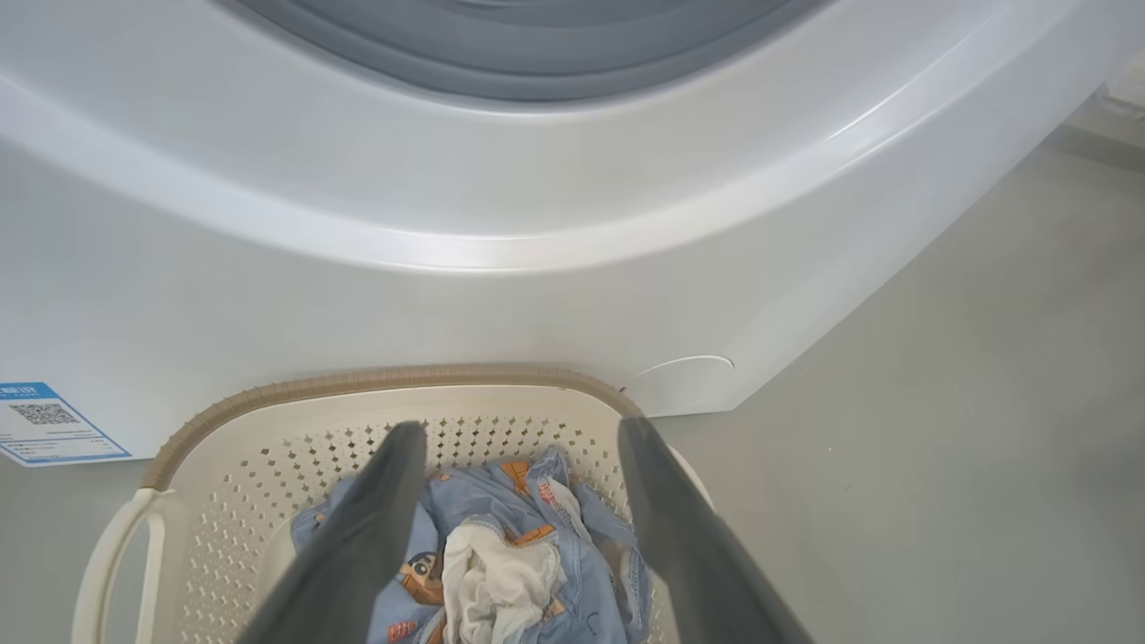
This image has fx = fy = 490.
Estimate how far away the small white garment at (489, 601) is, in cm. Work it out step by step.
Physical size ≈ 6.0 cm
Edges: (444, 596), (546, 608)
Size in the image = √((546 − 444)² + (608 − 596)²) = 103 px
Depth = focal length × physical size / size in the image = 490 × 6.0 / 103 = 28.5 cm
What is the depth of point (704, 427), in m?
0.50
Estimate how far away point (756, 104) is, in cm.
21.6
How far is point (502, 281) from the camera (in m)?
0.25
